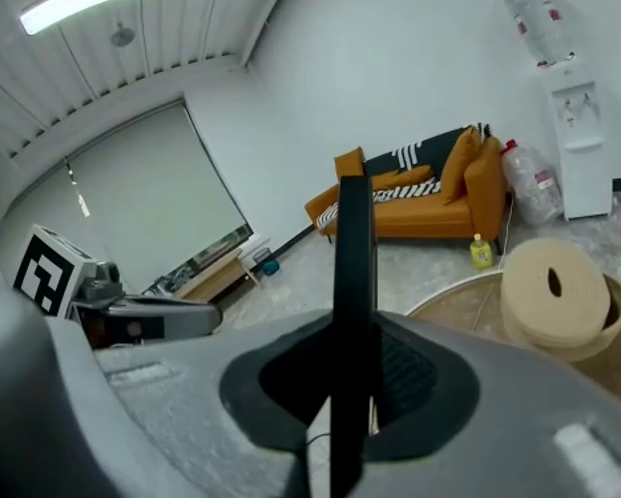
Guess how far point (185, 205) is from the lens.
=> 2.53 m
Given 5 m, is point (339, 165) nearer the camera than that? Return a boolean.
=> true
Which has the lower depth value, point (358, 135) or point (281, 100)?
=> point (358, 135)
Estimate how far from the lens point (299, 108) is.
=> 2.19 m
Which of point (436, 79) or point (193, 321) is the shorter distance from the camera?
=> point (193, 321)
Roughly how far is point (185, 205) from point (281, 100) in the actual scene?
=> 1.94 m
